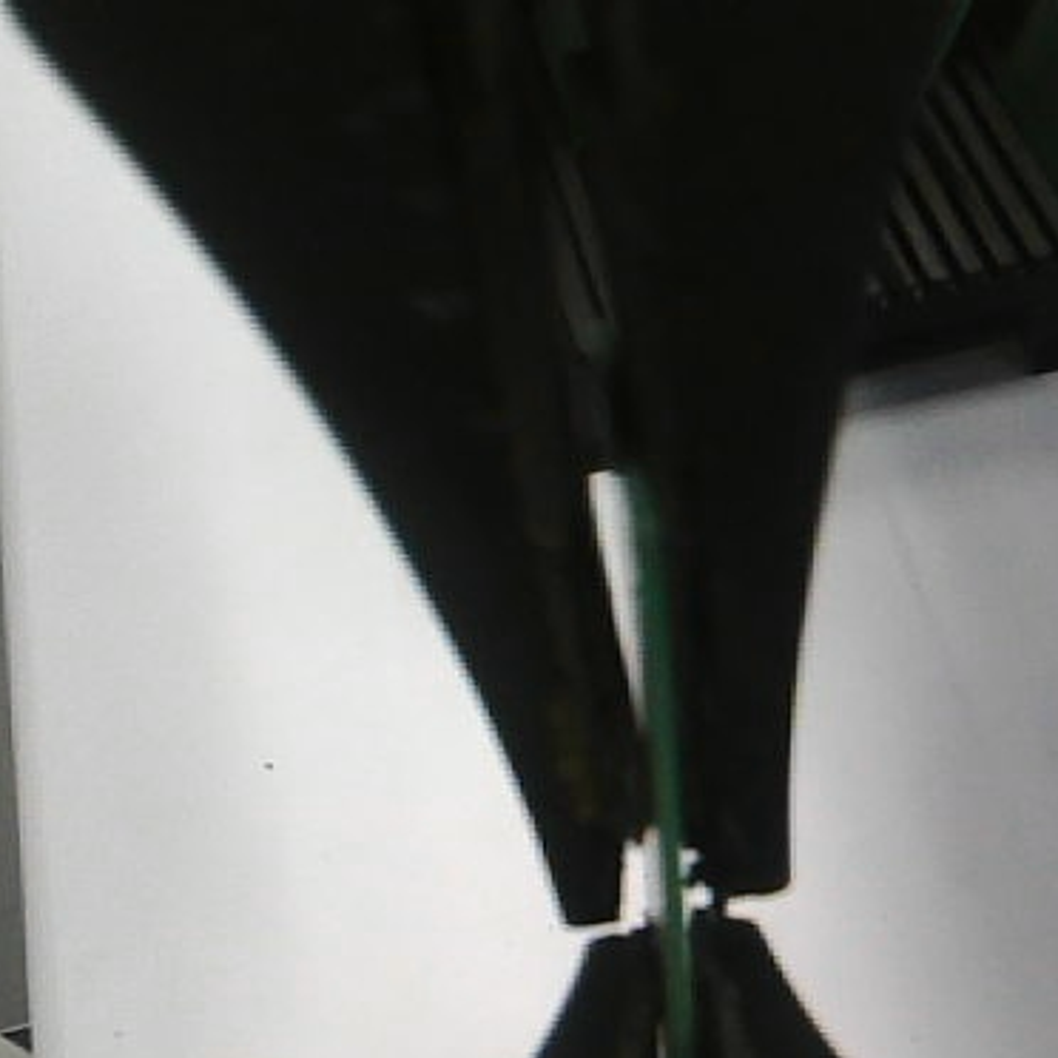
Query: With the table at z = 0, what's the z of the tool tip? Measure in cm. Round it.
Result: about 20 centimetres
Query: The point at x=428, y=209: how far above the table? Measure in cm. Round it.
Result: about 26 centimetres
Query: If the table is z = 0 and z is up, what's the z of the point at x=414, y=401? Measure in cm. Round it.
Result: about 25 centimetres
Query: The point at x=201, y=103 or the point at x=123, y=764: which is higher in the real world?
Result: the point at x=201, y=103
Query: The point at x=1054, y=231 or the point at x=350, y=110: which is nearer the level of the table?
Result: the point at x=1054, y=231
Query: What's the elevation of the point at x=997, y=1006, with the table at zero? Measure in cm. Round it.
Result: about 0 centimetres
